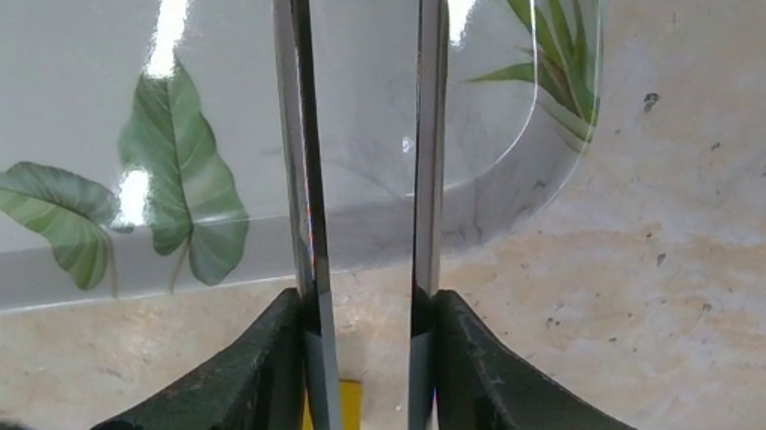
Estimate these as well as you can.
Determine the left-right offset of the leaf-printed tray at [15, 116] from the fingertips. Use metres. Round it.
0.10 metres to the left.
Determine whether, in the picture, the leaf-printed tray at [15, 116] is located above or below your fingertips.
Above.
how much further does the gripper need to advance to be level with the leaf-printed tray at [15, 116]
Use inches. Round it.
About 2 inches.
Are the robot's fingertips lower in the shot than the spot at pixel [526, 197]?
Yes.
